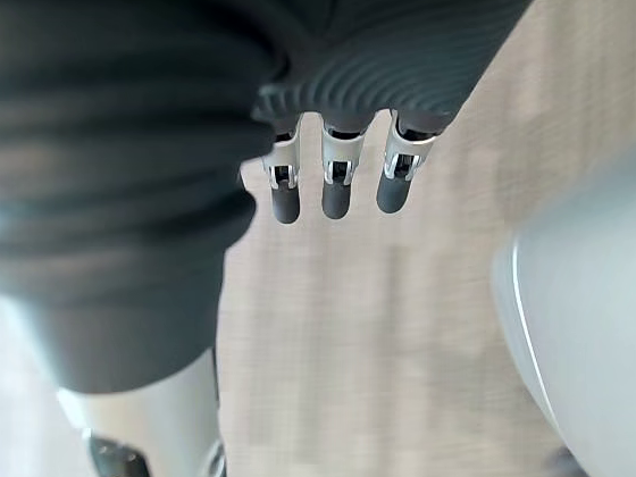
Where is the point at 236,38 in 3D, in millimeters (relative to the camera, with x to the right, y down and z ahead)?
(-12, -29, 50)

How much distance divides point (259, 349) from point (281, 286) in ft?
0.451

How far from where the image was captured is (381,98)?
0.287 feet

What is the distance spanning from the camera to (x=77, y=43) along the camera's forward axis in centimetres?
4.0

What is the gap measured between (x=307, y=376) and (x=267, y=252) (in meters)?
0.249

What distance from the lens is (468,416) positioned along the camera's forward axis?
0.524m

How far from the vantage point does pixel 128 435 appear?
6.6 cm

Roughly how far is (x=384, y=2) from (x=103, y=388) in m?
0.083

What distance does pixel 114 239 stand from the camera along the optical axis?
0.168 feet

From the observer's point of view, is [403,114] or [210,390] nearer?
[210,390]

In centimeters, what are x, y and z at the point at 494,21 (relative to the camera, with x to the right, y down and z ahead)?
(3.5, -4.3, 6.9)

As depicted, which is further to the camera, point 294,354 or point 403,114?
point 294,354

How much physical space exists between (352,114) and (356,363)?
57.3 cm

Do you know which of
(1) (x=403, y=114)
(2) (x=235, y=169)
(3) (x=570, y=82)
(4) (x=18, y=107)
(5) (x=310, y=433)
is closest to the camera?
(4) (x=18, y=107)

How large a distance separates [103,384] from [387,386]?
58.5 cm

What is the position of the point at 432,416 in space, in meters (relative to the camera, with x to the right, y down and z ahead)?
(0.182, 0.283, 0.546)

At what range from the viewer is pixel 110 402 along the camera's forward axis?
62 mm

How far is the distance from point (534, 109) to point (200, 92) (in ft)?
1.922

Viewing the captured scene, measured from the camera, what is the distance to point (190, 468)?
7.4 centimetres

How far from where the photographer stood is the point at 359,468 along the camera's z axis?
59.3 centimetres

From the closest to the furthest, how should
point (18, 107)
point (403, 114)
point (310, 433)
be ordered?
point (18, 107) < point (403, 114) < point (310, 433)

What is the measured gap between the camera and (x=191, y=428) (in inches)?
2.84

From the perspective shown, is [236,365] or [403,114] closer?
[403,114]
